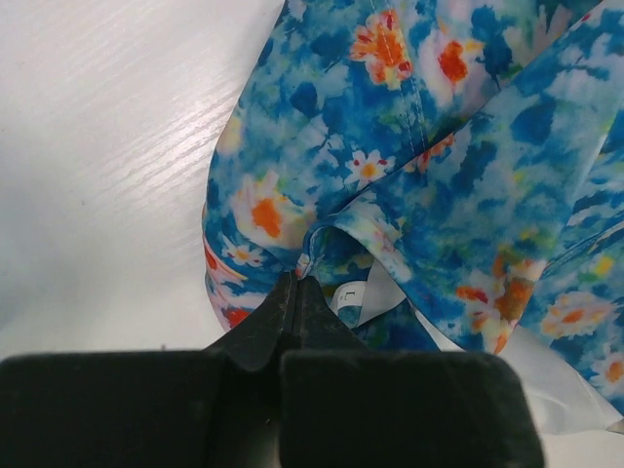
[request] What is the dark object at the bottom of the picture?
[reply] It is the black gripper of the robot or hand-held device.
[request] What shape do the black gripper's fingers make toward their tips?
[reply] They taper to a narrow point.
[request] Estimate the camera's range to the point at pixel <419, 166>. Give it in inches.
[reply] 6.7 inches
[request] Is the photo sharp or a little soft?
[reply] It looks a little soft and grainy.
